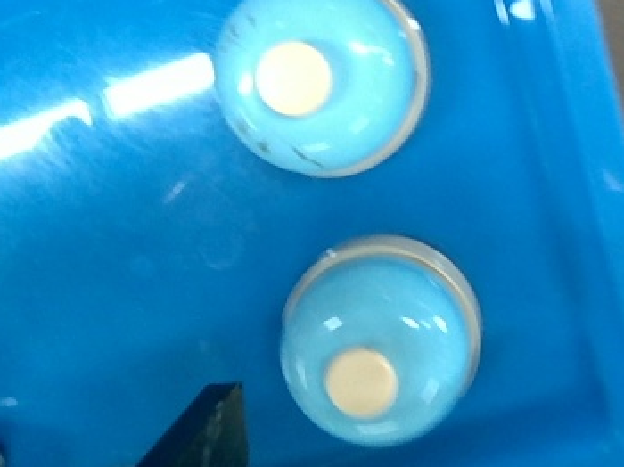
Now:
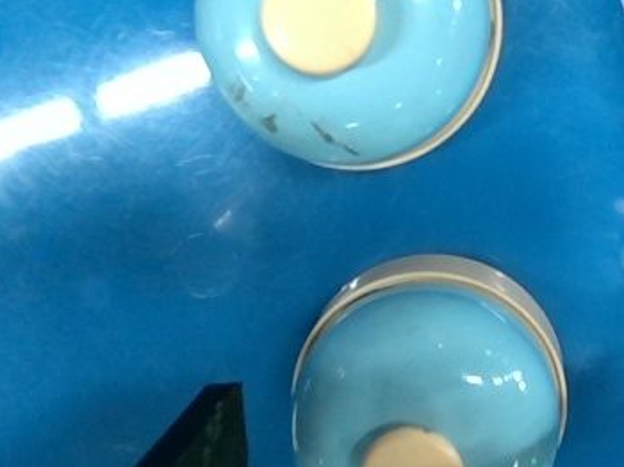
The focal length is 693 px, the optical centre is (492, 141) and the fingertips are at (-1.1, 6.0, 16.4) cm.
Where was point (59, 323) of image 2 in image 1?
[115, 288]
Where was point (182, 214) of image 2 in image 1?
[201, 205]
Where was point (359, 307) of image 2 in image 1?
[329, 272]
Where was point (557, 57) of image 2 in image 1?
[468, 91]
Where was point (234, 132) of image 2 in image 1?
[239, 148]
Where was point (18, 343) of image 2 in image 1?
[85, 302]
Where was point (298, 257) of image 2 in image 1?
[287, 238]
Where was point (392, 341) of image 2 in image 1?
[352, 295]
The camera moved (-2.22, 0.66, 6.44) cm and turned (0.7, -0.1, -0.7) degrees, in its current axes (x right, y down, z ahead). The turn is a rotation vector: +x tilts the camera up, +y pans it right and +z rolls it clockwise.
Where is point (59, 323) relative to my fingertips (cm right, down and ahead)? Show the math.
Match in image 1: (115, 288)
Lens distortion: small
Corrected for the turn = (115, 288) rotated by (-0.7, 0.1, 0.7) degrees = (114, 292)
Shift in x = 114 - 59 = 55 px
Pixels from centre = 114 - 492 = -378 px
Depth = (focal length · move right - pixels from centre · move ahead) / shift = (693 · (-2.22) - (-378) · 6.44) / 55 = (-1538.46 - (-2434.32)) / 55 = 895.86 / 55 = 16.3 cm
Right of the camera ≈ -10.4 cm
Down from the camera ≈ 4.3 cm
From the fingertips = (right, down, depth) - fingertips = (-10.4, 4.3, 16.3) - (-1.1, 6.0, 16.4) = (-9.3, -1.7, -0.1) cm
Would closing now pinch that exact spot? no
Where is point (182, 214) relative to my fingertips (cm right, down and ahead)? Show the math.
Match in image 1: (201, 205)
Lens distortion: small
Corrected for the turn = (201, 205) rotated by (-0.7, 0.1, 0.7) degrees = (201, 210)
Shift in x = 201 - 182 = 19 px
Pixels from centre = 201 - 492 = -291 px
Depth = (focal length · move right - pixels from centre · move ahead) / shift = (693 · (-2.22) - (-291) · 6.44) / 19 = (-1538.46 - (-1874.04)) / 19 = 335.58 / 19 = 17.7 cm
Right of the camera = (x - centre x) · depth / focal length = (182 - 492) · 17.7 / 693 = -7.9 cm
Down from the camera = (y - centre y) · depth / focal length = (214 - 141) · 17.7 / 693 = 1.9 cm
From the fingertips = (right, down, depth) - fingertips = (-7.9, 1.9, 17.7) - (-1.1, 6.0, 16.4) = (-6.8, -4.1, 1.3) cm
Would closing now pinch that exact spot? no
